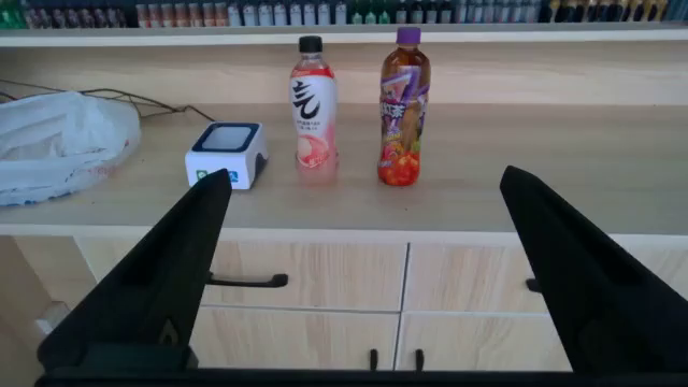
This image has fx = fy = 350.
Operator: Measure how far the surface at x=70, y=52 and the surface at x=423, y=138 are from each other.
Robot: 84.4 centimetres.
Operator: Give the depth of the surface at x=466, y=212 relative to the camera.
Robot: 48.3 centimetres.
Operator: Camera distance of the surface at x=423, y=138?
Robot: 68.6 centimetres.
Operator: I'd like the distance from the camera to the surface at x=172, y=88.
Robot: 87.0 centimetres.
